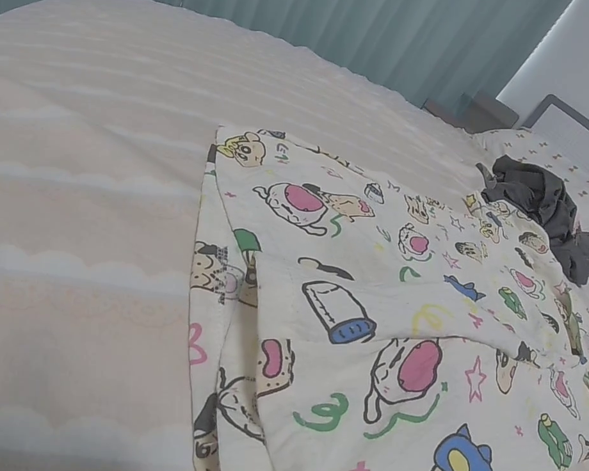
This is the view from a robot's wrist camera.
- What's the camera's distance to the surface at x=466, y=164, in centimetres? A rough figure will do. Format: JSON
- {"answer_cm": 80}
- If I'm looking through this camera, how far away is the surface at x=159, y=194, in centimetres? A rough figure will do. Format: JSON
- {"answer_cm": 20}
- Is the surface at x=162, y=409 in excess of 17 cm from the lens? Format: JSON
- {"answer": false}
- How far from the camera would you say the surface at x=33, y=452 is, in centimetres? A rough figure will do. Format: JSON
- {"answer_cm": 7}
